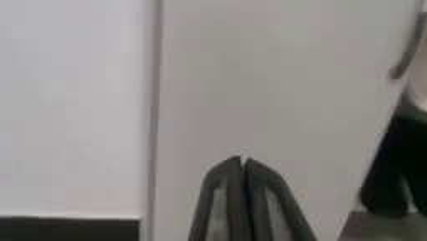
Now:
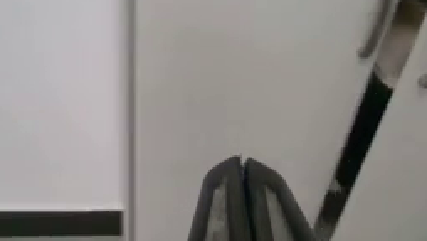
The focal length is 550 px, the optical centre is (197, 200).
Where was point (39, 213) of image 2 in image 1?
[57, 219]
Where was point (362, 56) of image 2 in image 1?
[393, 76]
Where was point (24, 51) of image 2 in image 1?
[47, 58]
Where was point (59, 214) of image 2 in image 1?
[77, 222]
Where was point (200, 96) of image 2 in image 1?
[224, 114]
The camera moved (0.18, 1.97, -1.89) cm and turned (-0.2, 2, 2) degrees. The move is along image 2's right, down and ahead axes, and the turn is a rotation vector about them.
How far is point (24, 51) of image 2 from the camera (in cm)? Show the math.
Same point in image 1: (47, 58)
Lens distortion: small
Corrected for the turn = (47, 58) rotated by (0.2, -2, -2) degrees = (21, 60)
Parallax in y = 60 - 51 = 9 px, too small to triangulate
Depth ≈ 89.8 cm
